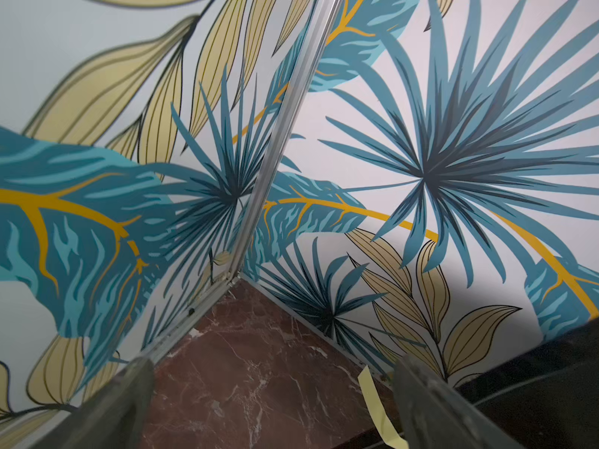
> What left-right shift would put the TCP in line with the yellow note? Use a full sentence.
To line the gripper up with the yellow note, it needs to move 9.4 centimetres to the right.
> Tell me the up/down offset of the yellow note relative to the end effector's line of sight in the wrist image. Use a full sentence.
On the wrist cam picture, the yellow note is away from where the fingers aim, vertically, by 15.4 centimetres down.
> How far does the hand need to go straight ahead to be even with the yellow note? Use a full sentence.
For the fingertips to be even with the yellow note, the arm must advance 5.6 centimetres.
